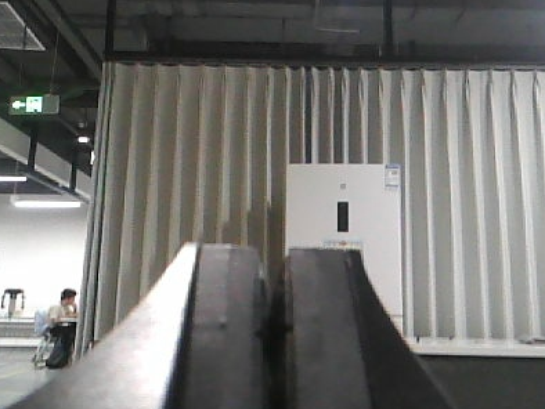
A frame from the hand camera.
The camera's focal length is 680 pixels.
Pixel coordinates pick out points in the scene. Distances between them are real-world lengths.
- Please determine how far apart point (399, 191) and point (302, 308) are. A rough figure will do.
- ~3470 millimetres
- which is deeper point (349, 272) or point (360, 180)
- point (360, 180)
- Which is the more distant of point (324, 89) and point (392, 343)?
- point (324, 89)
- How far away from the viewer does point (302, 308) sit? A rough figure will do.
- ~94 millimetres
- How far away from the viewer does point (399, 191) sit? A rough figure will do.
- ~3502 millimetres
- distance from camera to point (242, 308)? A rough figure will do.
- ~96 millimetres
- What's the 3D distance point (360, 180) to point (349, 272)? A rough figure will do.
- ~3444 millimetres
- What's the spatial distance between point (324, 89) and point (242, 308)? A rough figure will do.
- ~4383 millimetres
